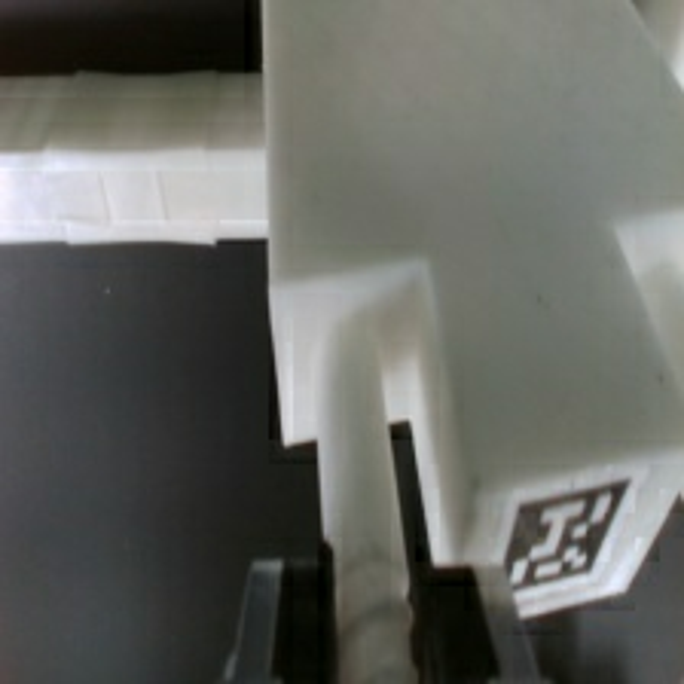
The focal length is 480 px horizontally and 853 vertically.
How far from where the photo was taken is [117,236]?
6.60 inches

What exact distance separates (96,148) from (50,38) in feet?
0.125

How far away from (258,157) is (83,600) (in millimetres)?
245

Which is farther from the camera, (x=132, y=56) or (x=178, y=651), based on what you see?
(x=178, y=651)

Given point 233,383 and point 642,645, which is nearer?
point 233,383

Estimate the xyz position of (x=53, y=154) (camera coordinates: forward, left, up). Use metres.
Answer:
(0.156, 0.095, 0.033)

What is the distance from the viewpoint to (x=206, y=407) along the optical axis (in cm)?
24.7

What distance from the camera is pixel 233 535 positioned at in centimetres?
29.0

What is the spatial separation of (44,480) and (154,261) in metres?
0.116

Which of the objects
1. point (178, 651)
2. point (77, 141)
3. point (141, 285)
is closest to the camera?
point (77, 141)

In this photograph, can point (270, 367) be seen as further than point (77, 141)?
Yes

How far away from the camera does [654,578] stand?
1.090ft

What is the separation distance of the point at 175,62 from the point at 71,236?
5.0 centimetres

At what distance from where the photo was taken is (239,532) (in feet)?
0.948

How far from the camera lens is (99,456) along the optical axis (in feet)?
0.849

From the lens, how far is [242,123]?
0.164m

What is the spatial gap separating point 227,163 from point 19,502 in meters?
0.202

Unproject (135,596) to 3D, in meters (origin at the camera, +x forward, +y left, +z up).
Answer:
(0.313, 0.137, -0.095)

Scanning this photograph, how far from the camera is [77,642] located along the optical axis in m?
0.334

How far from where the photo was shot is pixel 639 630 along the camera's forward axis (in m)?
0.361

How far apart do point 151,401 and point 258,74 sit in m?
0.118

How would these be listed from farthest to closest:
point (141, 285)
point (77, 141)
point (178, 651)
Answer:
point (178, 651) → point (141, 285) → point (77, 141)

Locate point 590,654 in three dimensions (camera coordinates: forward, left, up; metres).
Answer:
(0.373, -0.188, -0.138)
